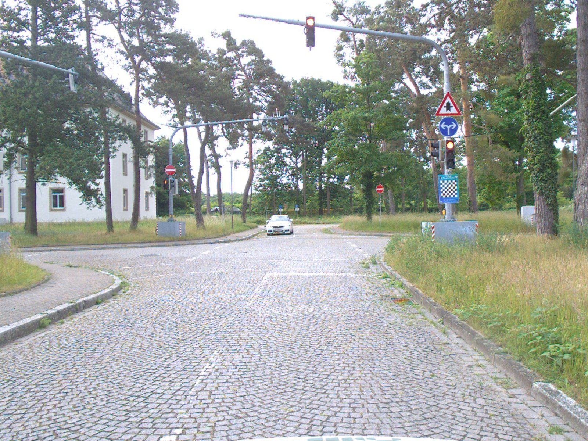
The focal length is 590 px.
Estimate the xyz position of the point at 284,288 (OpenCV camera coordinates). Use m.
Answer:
(-0.18, 1.34, 12.24)

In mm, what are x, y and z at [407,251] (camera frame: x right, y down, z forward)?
(3015, 795, 15622)

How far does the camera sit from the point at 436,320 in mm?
8856

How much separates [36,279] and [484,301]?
10098 millimetres

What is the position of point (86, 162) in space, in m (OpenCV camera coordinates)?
(-10.33, -2.77, 30.18)

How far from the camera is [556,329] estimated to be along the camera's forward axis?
5.88 metres

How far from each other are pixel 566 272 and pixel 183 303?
6.30 metres

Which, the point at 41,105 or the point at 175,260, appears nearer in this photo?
the point at 175,260

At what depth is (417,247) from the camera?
14892mm

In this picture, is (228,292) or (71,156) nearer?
(228,292)

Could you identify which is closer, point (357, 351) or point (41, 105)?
point (357, 351)

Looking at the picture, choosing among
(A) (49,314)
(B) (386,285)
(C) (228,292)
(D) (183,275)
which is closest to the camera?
(A) (49,314)

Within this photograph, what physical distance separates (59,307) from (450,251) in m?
8.85

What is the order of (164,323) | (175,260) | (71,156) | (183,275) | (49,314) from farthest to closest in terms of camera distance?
(71,156) → (175,260) → (183,275) → (49,314) → (164,323)

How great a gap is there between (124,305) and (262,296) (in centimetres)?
250

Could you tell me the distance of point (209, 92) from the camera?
38.5 m

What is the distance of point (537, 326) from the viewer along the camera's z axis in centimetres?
592

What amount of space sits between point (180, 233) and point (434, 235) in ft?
74.4

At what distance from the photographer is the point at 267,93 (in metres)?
63.6

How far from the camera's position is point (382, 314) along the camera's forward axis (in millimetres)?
9136

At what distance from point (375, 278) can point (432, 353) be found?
7725mm

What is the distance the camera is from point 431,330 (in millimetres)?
8103

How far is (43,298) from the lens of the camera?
11.0 m
